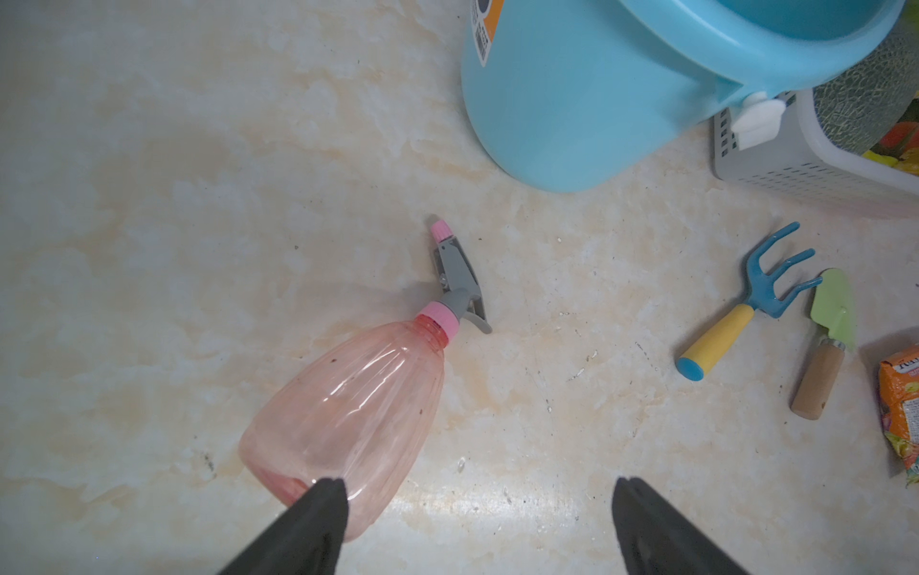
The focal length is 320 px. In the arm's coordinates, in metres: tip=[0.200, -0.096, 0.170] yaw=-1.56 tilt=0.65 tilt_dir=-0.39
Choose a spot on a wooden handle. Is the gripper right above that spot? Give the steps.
Wooden handle: pixel (819, 382)
Going straight down, the gripper lands at: (408, 396)
Gap right in the picture: about 0.421 m
Gap up in the picture: about -0.001 m
Picture right, in the arm's axes = (cos(yaw), sin(yaw)) = (cos(-1.56), sin(-1.56)) = (0.011, -1.000)
Picture up, in the arm's axes = (-sin(yaw), cos(yaw)) = (1.000, 0.011)
Move = gap right * picture right + gap up * picture up = 0.421 * (0.011, -1.000) + (-0.001) * (1.000, 0.011) = (0.004, -0.421) m
New position = tip + move = (0.200, -0.096) + (0.004, -0.421) = (0.204, -0.517) m
Length of the move = sqrt(0.004^2 + (-0.421)^2) = 0.421 m
Lined up (within 0.02 m)? 0.421 >= 0.02, so no
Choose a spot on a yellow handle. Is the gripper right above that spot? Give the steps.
Yellow handle: pixel (735, 321)
Going straight down, the gripper lands at: (408, 396)
Gap right in the picture: about 0.314 m
Gap up in the picture: about 0.058 m
Picture right, in the arm's axes = (cos(yaw), sin(yaw)) = (cos(-1.56), sin(-1.56)) = (0.011, -1.000)
Picture up, in the arm's axes = (-sin(yaw), cos(yaw)) = (1.000, 0.011)
Move = gap right * picture right + gap up * picture up = 0.314 * (0.011, -1.000) + 0.058 * (1.000, 0.011) = (0.061, -0.313) m
New position = tip + move = (0.200, -0.096) + (0.061, -0.313) = (0.261, -0.409) m
Length of the move = sqrt(0.061^2 + (-0.313)^2) = 0.319 m
Lined up (within 0.02 m)? 0.319 >= 0.02, so no
